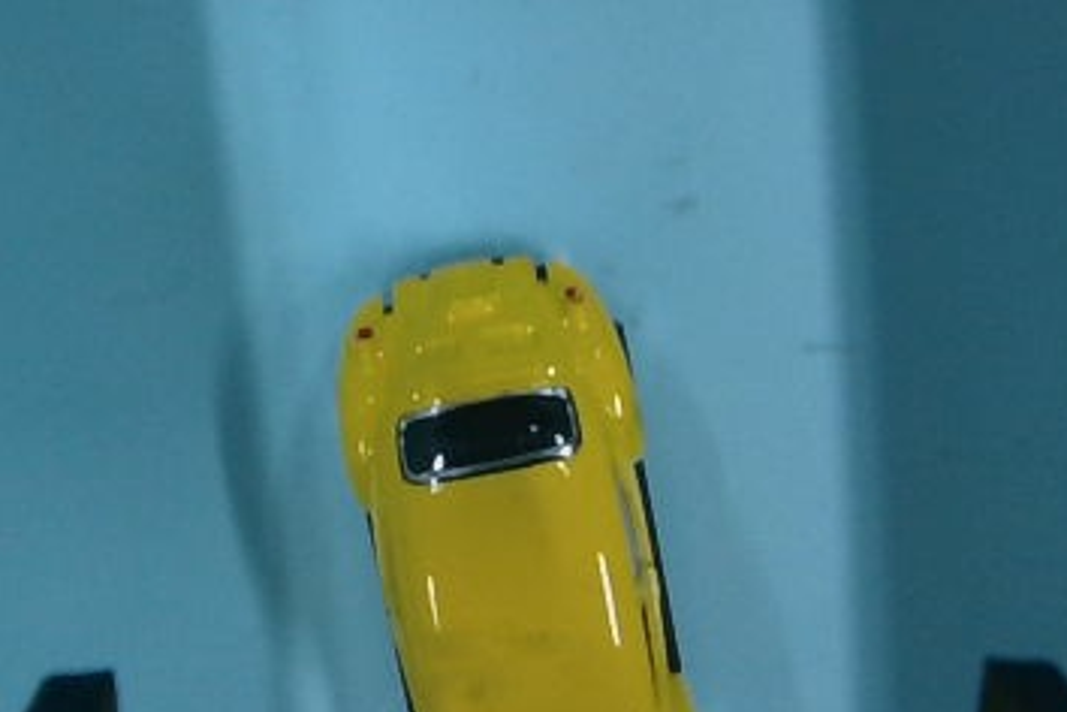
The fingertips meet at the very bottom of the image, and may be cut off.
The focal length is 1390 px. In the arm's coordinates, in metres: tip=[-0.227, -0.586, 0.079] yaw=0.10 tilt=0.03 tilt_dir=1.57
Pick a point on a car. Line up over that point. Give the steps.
Car: pixel (486, 402)
Where the gripper would land: (521, 577)
Gap right in the picture ≈ -0.005 m
Gap up in the picture ≈ 0.024 m
Picture right, in the arm's axes = (cos(yaw), sin(yaw)) = (cos(0.10), sin(0.10)) = (0.995, 0.100)
Picture up, in the arm's axes = (-sin(yaw), cos(yaw)) = (-0.100, 0.995)
Move = gap right × picture right + gap up × picture up = -0.005 × (0.995, 0.100) + 0.024 × (-0.100, 0.995) = (-0.007, 0.023) m
New position = tip + move = (-0.227, -0.586) + (-0.007, 0.023) = (-0.234, -0.563) m
Length of the move = √((-0.007)² + 0.023²) = 0.024 m
Already lined up (within 0.02 m)? 0.024 ≥ 0.02, so no
